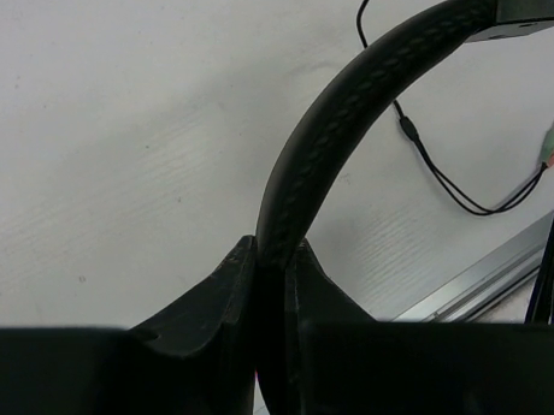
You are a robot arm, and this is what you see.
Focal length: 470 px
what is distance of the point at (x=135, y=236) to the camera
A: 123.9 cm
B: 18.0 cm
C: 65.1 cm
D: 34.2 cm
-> D
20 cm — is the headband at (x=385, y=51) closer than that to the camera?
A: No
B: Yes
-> B
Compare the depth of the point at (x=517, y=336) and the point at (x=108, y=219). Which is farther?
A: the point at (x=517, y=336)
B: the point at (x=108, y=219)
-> B
